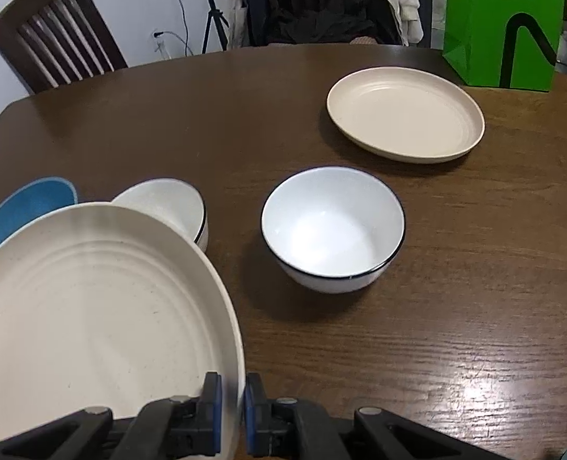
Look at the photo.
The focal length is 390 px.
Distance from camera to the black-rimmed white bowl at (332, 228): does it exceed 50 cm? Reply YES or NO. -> NO
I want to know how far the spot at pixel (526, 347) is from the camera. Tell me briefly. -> Roughly 28.0 cm from the viewpoint.
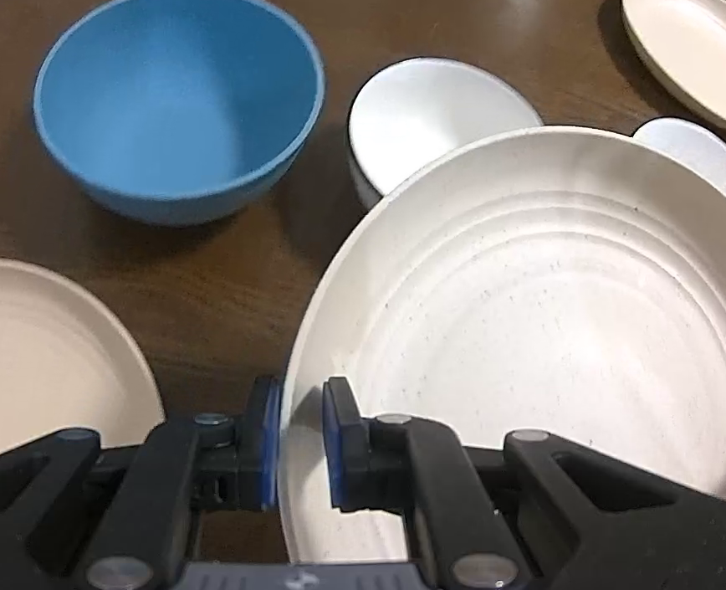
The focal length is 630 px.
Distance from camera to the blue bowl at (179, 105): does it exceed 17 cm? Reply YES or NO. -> YES
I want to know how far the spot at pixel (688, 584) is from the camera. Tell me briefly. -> Roughly 5.6 cm from the viewpoint.
